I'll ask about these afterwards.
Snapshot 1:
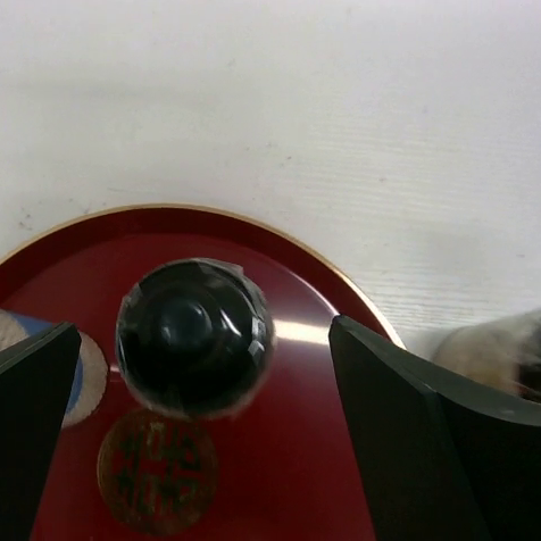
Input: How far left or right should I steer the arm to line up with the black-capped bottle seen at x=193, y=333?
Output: left: 3 millimetres
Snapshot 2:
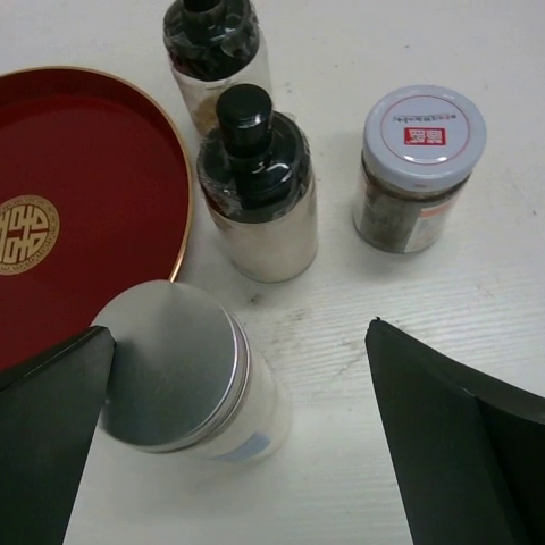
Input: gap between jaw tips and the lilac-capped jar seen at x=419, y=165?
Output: around 138 millimetres
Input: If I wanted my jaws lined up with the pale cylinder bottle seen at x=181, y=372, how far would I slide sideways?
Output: left: 18 millimetres
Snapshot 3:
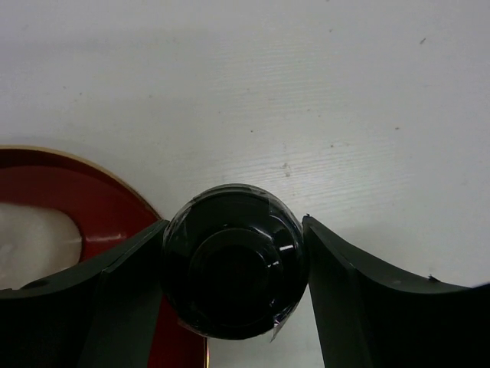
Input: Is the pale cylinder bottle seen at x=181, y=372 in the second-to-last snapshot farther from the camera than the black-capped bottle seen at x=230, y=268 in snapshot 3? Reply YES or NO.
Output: YES
